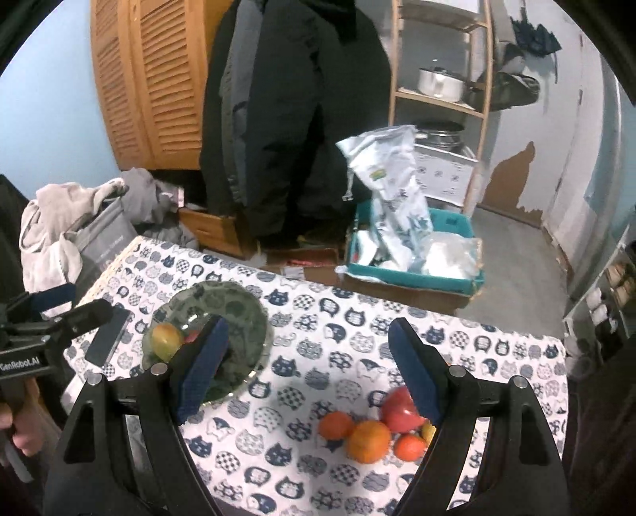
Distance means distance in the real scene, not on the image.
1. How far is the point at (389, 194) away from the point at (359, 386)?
The distance is about 15.9 in.
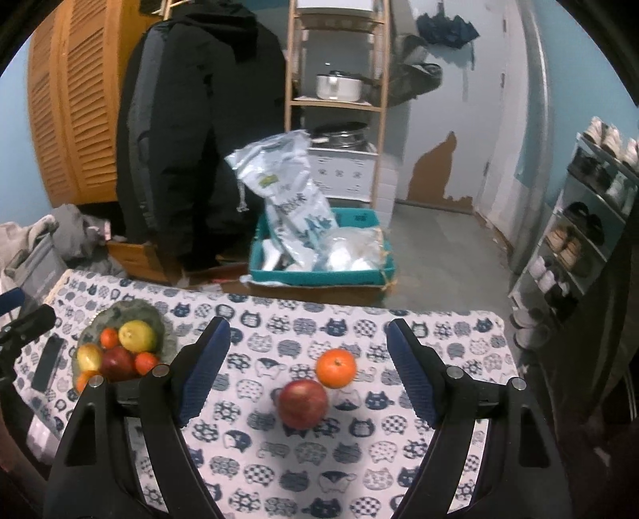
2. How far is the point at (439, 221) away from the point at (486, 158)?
The distance is about 24.3 in.
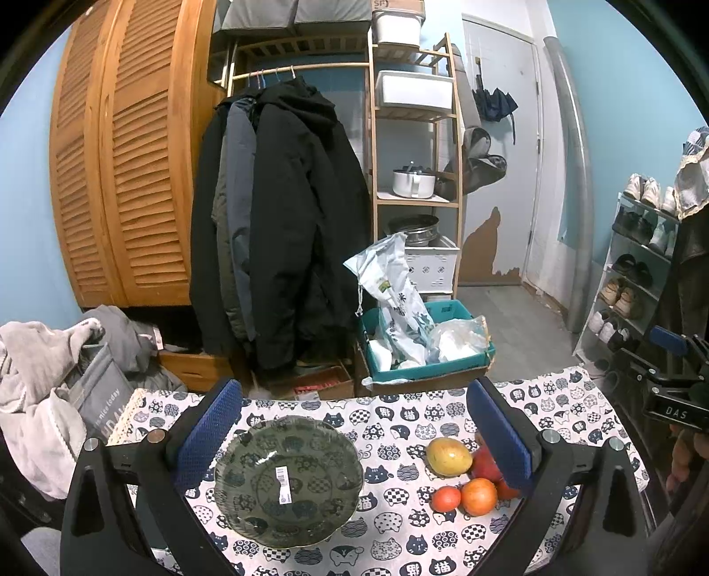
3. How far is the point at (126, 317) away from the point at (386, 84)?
The distance is about 43.8 in.
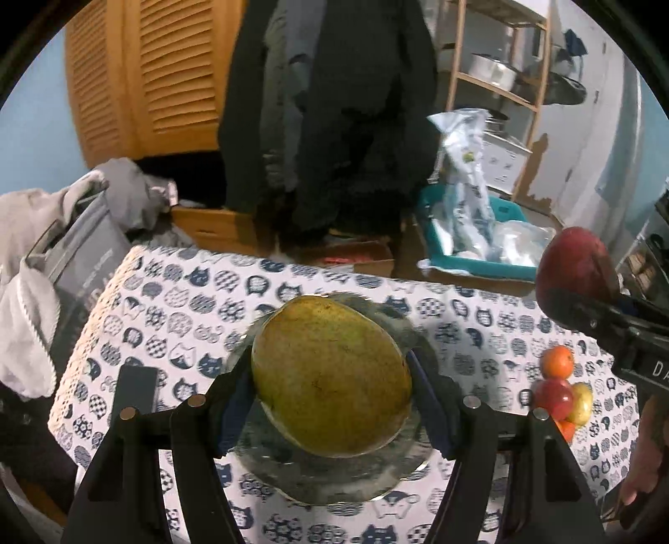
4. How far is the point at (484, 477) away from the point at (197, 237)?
The distance is about 37.1 in.
